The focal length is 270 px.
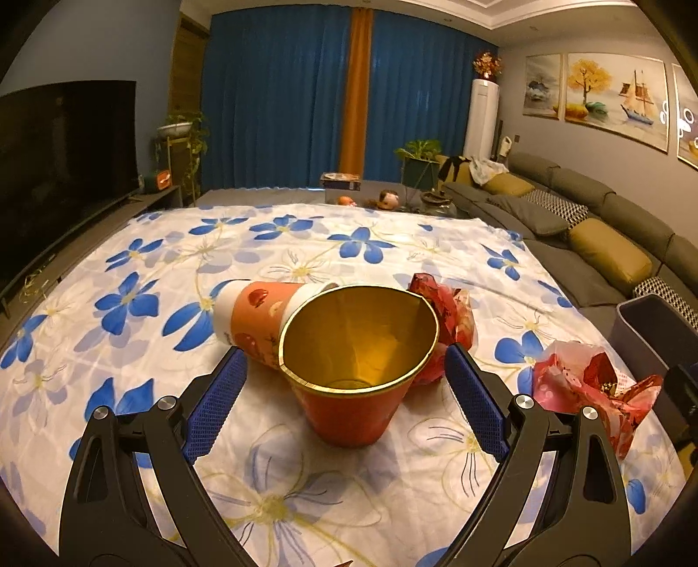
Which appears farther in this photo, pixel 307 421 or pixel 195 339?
pixel 195 339

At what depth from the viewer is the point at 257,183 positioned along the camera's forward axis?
9.648 feet

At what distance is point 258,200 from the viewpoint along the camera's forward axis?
257.6 cm

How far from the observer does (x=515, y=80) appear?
78.80 inches

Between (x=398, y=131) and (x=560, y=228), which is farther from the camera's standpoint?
(x=398, y=131)

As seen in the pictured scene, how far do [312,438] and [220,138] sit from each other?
3346mm

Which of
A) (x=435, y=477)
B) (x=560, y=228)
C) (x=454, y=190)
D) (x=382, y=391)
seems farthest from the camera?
(x=454, y=190)

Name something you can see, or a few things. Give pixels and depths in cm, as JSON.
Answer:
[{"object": "crumpled red wrapper", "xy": [449, 314], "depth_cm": 15.1}, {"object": "red cup", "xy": [356, 371], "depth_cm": 16.2}, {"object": "paper cup", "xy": [258, 310], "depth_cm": 15.8}]

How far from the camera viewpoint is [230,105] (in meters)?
2.40

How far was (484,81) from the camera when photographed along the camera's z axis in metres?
2.17

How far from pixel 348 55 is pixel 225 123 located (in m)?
1.63

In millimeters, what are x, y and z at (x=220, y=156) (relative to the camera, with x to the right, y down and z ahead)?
(-1495, -1455, 2705)

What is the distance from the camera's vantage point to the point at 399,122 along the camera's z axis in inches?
105.96

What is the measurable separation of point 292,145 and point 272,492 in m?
3.17

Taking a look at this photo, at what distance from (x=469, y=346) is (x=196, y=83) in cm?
348.2

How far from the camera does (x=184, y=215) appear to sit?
0.44m

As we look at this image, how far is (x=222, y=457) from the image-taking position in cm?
12.0

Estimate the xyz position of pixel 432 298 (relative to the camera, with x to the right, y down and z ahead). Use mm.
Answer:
(53, 13, 156)
